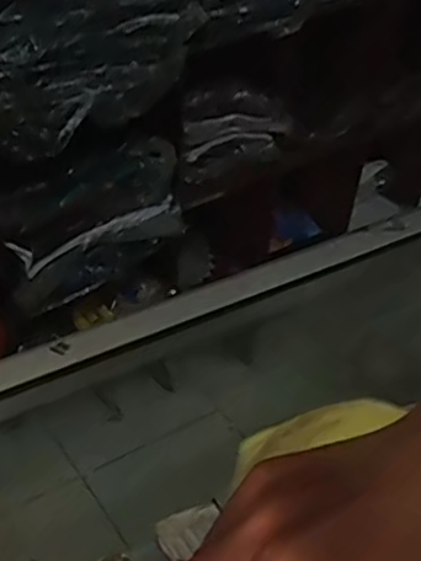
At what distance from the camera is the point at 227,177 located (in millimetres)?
1623

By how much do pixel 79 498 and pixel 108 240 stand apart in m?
0.638

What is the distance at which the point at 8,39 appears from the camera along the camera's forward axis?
0.985 m

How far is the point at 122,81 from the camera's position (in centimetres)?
112.3

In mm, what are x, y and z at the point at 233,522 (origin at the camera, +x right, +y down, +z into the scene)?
(7, 77, 223)

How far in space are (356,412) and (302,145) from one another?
4.314 ft

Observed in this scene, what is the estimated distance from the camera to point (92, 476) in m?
1.584

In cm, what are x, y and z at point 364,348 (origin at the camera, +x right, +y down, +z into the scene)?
(38.6, 18.2, 189.1)

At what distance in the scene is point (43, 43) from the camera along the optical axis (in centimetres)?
100.5

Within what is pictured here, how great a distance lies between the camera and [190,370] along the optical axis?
6.025 feet

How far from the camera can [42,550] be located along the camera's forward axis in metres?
1.548

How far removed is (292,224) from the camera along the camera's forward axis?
1787mm

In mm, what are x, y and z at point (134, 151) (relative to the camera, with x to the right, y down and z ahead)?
(-131, -212, 1246)

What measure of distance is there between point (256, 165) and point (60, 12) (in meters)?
0.668

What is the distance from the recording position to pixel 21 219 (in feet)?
3.920
